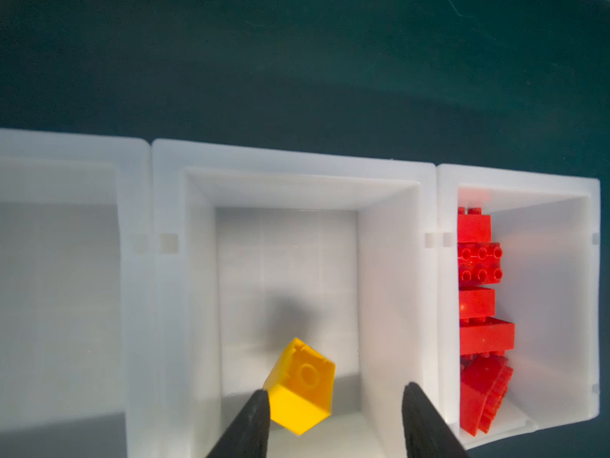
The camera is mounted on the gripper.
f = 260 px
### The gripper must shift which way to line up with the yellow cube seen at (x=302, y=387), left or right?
Left

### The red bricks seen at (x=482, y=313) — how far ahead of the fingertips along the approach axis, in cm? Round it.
About 9 cm

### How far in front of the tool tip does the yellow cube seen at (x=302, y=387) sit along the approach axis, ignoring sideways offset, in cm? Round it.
About 2 cm

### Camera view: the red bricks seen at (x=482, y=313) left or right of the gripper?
Right

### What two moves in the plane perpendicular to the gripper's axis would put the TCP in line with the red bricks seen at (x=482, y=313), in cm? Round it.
Right: 12 cm; down: 4 cm

